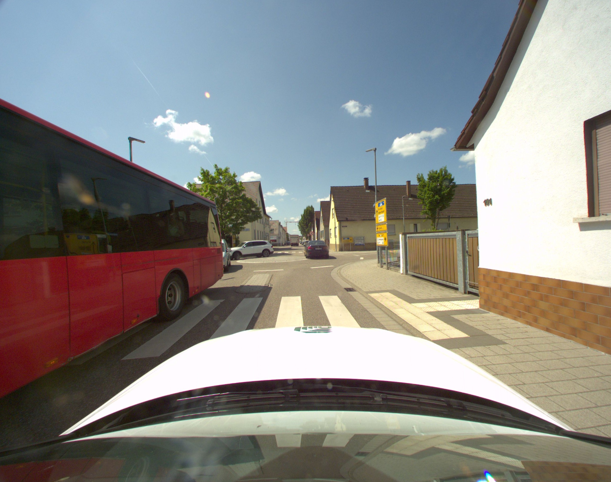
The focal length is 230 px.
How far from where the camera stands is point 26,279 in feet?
6.99

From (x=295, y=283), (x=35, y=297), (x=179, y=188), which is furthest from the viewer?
(x=295, y=283)

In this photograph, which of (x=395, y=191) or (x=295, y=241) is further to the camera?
(x=295, y=241)

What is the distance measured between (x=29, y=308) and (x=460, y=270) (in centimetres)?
760

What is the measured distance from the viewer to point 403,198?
1231 inches

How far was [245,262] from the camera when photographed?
16.8 m

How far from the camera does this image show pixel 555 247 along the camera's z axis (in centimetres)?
327

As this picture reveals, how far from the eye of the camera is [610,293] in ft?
8.80

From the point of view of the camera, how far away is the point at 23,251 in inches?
82.2

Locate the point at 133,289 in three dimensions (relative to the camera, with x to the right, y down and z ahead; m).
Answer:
(-2.72, 0.77, 3.53)

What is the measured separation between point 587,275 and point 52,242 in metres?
6.25

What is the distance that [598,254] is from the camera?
2803mm

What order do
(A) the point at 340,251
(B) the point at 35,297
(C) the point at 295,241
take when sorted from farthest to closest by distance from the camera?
(C) the point at 295,241, (A) the point at 340,251, (B) the point at 35,297

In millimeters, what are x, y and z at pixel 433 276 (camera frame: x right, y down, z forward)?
(3956, 1163, 7312)

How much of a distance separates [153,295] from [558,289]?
20.6 ft

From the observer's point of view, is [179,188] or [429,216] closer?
[179,188]

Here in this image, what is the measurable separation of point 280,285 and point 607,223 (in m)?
6.93

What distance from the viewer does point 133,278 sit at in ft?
11.6

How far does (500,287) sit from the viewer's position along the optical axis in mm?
4161

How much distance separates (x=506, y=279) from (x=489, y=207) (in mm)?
1338

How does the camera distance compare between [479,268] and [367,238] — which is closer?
[479,268]

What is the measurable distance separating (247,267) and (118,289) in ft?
35.9

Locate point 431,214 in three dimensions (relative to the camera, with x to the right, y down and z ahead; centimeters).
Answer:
(1378, -287, 2582)
